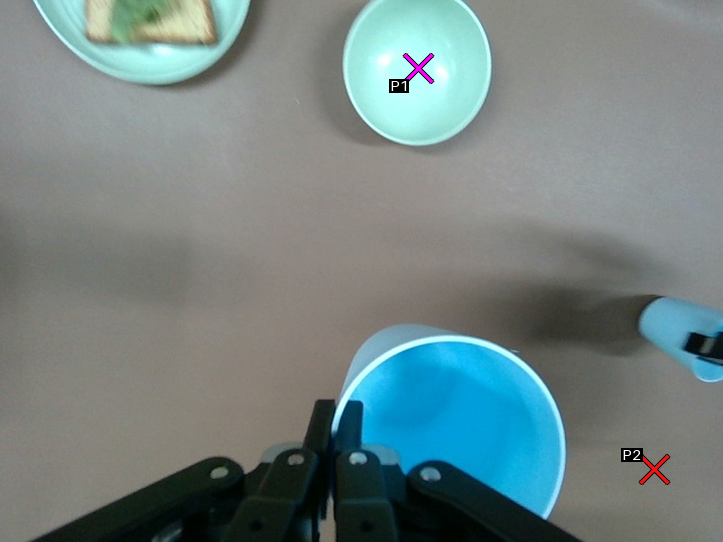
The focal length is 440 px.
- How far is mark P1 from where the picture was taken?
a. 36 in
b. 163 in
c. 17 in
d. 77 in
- c
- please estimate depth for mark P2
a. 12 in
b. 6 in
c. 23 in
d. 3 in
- c
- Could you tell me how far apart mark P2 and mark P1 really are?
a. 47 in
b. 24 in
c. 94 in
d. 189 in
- b
